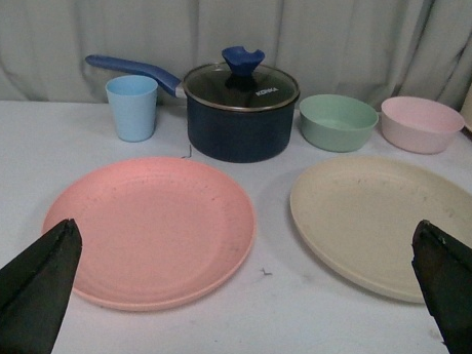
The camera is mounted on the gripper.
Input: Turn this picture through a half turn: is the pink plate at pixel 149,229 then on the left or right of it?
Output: right
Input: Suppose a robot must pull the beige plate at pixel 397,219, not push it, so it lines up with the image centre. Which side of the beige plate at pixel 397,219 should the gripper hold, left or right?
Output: left
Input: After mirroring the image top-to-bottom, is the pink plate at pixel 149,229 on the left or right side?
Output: left
